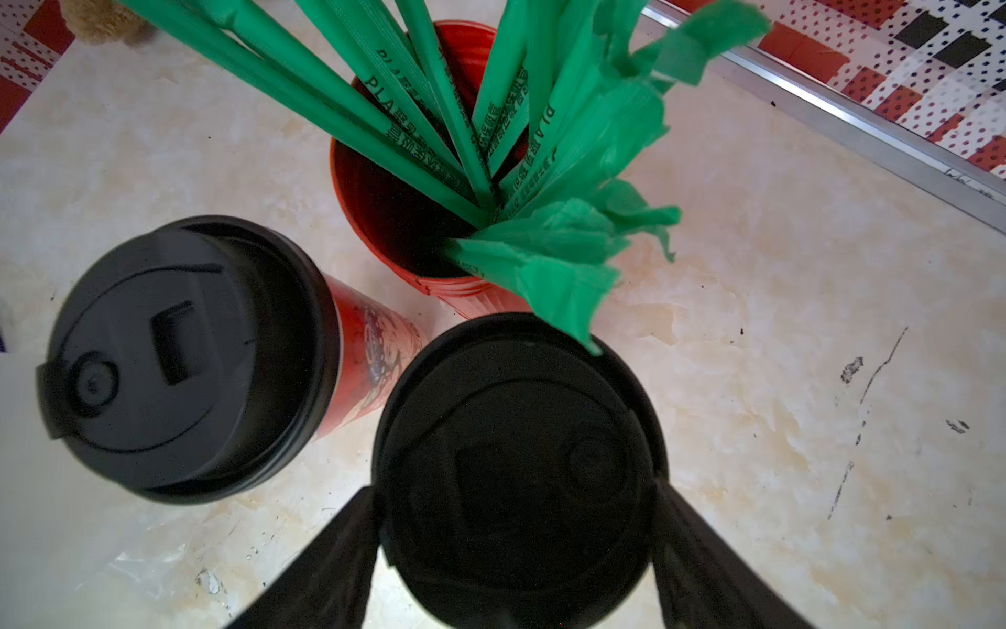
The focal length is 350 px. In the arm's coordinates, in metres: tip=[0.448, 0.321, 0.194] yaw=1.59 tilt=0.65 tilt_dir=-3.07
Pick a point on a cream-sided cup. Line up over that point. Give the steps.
Cream-sided cup: pixel (517, 462)
Spot straight below the gripper: (508, 510)
Error right in the picture ≈ 0.002 m
Error up in the picture ≈ 0.012 m
Picture right, in the arm's axes = (cos(yaw), sin(yaw)) = (cos(1.59), sin(1.59)) = (-0.019, 1.000)
Picture up, in the arm's axes = (-sin(yaw), cos(yaw)) = (-1.000, -0.019)
Move = error right · picture right + error up · picture up = 0.002 · (-0.019, 1.000) + 0.012 · (-1.000, -0.019) = (-0.012, 0.002) m
New position = tip + move = (0.448, 0.321) + (-0.012, 0.002) = (0.436, 0.323) m
Distance to move = √((-0.012)² + 0.002²) = 0.012 m
Lined up to begin with (within 0.02 m)? 0.012 < 0.02, so yes
